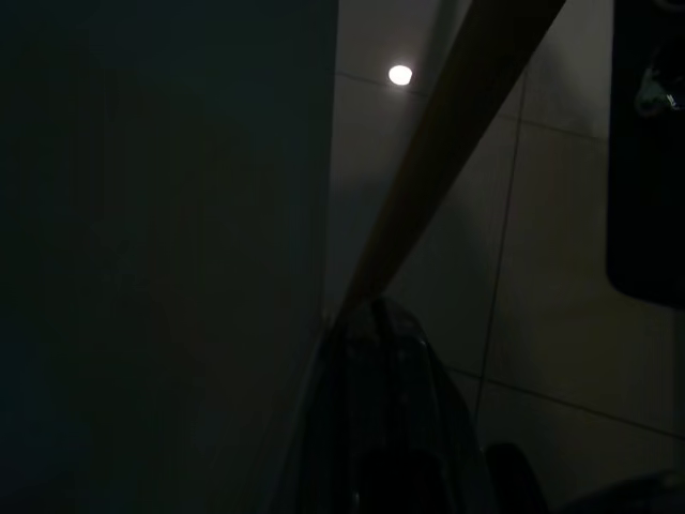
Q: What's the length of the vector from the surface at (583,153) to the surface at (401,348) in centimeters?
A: About 102.7 cm
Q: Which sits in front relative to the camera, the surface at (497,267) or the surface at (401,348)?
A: The surface at (401,348)
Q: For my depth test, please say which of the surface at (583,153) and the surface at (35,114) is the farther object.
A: The surface at (583,153)
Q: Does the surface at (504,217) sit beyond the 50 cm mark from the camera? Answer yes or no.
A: Yes
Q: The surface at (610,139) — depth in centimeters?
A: About 95.0 cm
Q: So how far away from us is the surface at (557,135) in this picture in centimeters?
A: About 94.6 cm
